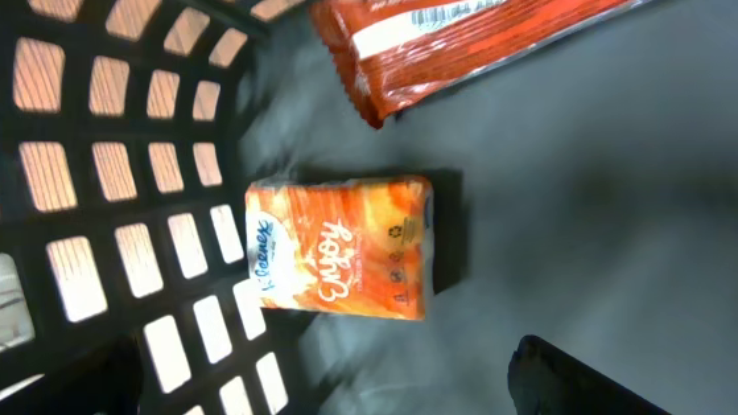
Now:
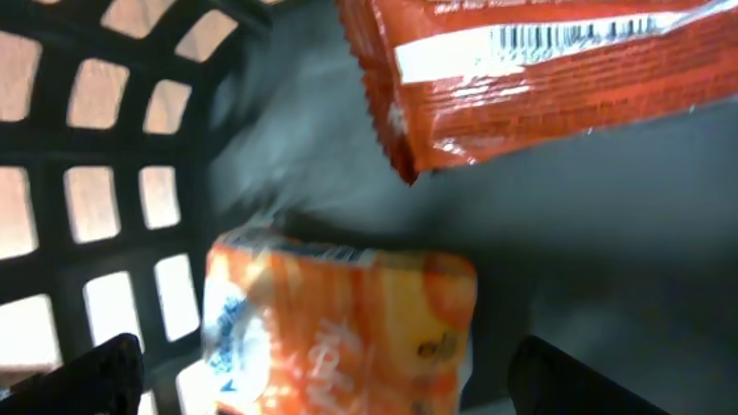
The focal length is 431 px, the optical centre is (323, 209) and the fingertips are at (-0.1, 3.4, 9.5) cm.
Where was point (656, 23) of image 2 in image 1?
out of view
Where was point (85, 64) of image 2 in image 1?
[153, 74]
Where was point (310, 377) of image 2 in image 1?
[321, 264]
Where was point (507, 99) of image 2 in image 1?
[423, 57]
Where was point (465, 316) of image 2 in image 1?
[418, 205]
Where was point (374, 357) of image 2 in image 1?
[361, 242]
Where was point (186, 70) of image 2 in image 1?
[216, 73]
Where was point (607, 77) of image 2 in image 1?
[476, 33]
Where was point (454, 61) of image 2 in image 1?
[388, 38]
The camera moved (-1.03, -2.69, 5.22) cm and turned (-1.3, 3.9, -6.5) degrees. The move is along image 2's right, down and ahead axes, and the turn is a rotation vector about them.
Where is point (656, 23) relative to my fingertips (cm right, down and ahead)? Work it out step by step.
Same point in image 1: out of view, so can't triangulate
Depth ≈ 8.1 cm
Right of the camera ≈ 6.4 cm
Down from the camera ≈ -3.6 cm
From the fingertips = (right, down, depth) − fingertips = (6.4, -3.6, 8.1) − (-0.1, 3.4, 9.5) = (6.5, -7.0, -1.4) cm
Between the fingers? no
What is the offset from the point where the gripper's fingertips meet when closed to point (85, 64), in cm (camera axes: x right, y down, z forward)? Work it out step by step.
Same point in image 1: (153, 74)
Lens distortion: small
With the camera's turn undone = (153, 74) rotated by (1.3, -3.9, 6.5) degrees = (134, 38)
Parallax in x = 134 − 85 = 49 px
Pixels from centre = 134 − 323 = -189 px
Depth = (focal length × move right − pixels from centre × move ahead) / parallax = (431 × (-1.03) − (-189) × 5.22) / 49 = (-443.93 − (-986.58)) / 49 = 542.65 / 49 = 11.1 cm
Right of the camera = (x − centre x) × depth / focal length = (85 − 323) × 11.1 / 431 = -6.1 cm
Down from the camera = (y − centre y) × depth / focal length = (64 − 209) × 11.1 / 431 = -3.7 cm
From the fingertips = (right, down, depth) − fingertips = (-6.1, -3.7, 11.1) − (-0.1, 3.4, 9.5) = (-6.0, -7.1, 1.6) cm
Between the fingers? no
